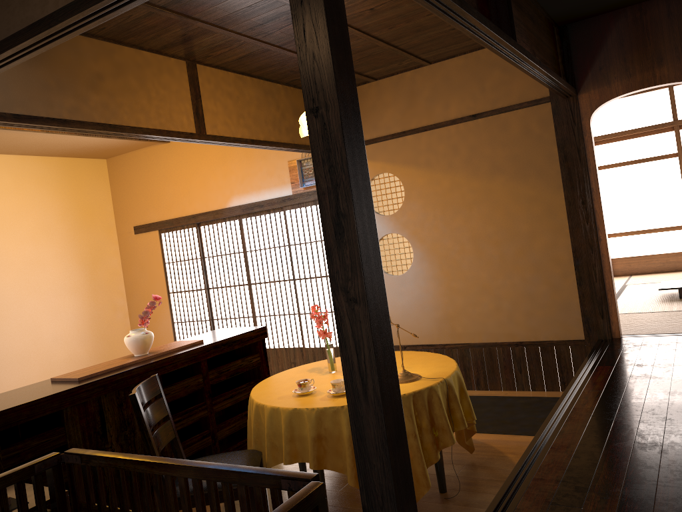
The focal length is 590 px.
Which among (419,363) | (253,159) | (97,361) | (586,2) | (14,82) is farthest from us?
(97,361)

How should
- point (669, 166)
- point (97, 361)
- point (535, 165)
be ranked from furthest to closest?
point (669, 166)
point (97, 361)
point (535, 165)

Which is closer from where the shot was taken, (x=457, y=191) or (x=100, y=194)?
(x=457, y=191)

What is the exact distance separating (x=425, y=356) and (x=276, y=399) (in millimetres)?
1111

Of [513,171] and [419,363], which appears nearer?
[419,363]

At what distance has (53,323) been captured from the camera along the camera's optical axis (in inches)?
275

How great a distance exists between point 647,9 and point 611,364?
2698 mm

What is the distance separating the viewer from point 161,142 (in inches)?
282

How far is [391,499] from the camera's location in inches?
59.1

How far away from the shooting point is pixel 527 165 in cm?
506

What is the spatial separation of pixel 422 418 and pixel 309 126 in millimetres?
2129

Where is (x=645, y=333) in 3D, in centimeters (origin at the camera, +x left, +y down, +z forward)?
(-250, 77, 485)

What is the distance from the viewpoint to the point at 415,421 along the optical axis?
316 cm

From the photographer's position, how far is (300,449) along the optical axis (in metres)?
3.18

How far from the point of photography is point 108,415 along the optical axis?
3385 millimetres

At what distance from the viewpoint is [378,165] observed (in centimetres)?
580

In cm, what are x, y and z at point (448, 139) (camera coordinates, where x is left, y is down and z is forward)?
(-99, -91, 541)

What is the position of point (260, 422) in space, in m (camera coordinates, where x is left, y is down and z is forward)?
(0.47, 1.06, 3.42)

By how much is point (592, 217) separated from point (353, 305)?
3.89m

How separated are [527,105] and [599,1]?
0.96 m

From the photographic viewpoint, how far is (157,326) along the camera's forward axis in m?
7.62

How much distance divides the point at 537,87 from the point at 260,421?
3518 millimetres

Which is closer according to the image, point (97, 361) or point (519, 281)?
point (519, 281)
